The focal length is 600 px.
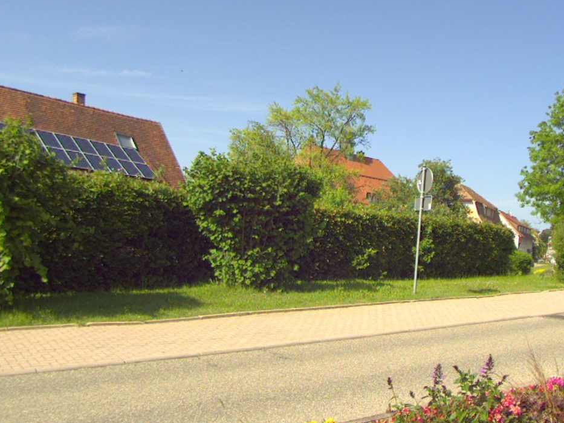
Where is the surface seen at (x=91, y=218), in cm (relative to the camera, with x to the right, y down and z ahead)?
(-391, 15, 1240)

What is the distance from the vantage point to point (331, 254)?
17680 millimetres

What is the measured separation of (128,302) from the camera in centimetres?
1105

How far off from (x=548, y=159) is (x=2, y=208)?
1517 inches

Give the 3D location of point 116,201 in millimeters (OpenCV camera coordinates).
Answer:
(-3474, -191, 12691)

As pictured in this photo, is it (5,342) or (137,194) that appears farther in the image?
(137,194)

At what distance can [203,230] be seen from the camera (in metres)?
13.1

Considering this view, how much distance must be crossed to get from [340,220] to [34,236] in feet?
33.1

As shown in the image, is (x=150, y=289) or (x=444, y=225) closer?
(x=150, y=289)

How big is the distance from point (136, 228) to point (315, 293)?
13.4 ft

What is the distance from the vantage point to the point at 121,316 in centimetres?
957

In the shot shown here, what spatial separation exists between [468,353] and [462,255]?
15746 millimetres

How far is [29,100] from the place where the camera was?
33.1 m

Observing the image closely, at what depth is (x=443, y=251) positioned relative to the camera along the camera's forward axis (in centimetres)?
2192

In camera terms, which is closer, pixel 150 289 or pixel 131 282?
pixel 150 289

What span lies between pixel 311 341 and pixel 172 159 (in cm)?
3039

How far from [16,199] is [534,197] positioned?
3164 centimetres

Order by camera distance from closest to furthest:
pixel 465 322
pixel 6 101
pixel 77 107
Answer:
pixel 465 322 < pixel 6 101 < pixel 77 107

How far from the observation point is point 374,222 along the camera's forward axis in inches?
743

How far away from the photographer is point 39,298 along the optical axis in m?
10.6

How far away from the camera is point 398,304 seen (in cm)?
1251

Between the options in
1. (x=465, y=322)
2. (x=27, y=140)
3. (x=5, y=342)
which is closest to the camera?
(x=5, y=342)

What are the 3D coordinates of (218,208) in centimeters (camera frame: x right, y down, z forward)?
(-130, -4, 1231)
